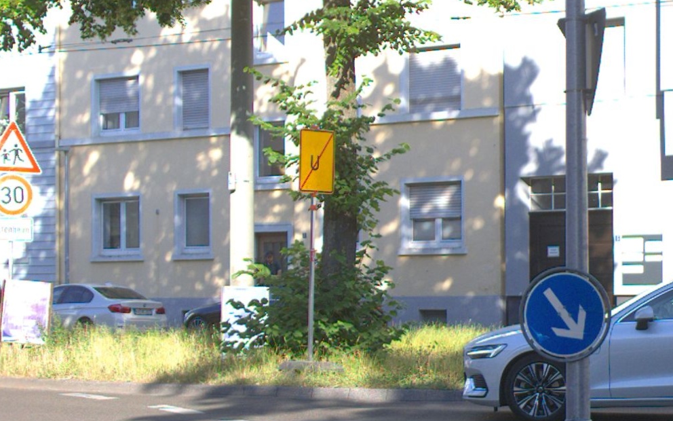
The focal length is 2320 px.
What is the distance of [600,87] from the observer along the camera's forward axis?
47757 millimetres

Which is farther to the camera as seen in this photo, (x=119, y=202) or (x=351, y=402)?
(x=119, y=202)

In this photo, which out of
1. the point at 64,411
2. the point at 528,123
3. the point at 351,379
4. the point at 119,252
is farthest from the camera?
the point at 119,252

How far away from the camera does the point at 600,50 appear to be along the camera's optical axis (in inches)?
1884

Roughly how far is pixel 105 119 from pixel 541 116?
14099mm

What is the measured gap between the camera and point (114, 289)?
2026 inches

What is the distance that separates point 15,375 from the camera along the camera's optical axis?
31.2 m

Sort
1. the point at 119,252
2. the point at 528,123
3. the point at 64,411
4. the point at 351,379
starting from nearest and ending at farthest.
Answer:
the point at 64,411
the point at 351,379
the point at 528,123
the point at 119,252

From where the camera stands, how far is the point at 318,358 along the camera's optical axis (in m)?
28.8

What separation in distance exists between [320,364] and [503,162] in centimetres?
2285

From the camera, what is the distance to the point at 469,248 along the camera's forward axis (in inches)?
1961

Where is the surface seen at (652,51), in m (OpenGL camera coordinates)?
(6.35, 3.16, -46.51)

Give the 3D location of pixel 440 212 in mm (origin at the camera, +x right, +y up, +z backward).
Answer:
(2272, -40, -50789)

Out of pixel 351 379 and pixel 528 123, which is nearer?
pixel 351 379

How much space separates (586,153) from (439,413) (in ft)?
82.7

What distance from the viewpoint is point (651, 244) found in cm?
4646

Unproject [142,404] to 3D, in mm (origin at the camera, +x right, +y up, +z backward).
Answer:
(-2131, -2106, -25512)

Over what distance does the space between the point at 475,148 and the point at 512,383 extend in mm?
28619

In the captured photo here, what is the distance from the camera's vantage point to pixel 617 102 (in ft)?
155

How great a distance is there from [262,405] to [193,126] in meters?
31.4

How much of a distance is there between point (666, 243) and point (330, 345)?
18.5m

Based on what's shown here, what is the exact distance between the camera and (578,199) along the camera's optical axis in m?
49.5

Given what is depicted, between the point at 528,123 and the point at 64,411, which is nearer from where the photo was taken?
the point at 64,411
